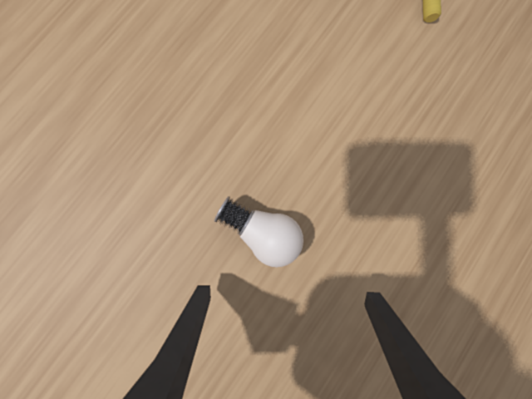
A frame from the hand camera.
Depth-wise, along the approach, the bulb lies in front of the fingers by 5 mm.
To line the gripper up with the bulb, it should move 10 mm to the left and 28 mm up.
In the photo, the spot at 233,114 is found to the left of the gripper.
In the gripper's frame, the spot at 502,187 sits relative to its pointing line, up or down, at 34 mm up.
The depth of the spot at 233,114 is 134 mm.
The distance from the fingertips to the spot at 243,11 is 147 mm.
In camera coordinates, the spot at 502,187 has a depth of 147 mm.
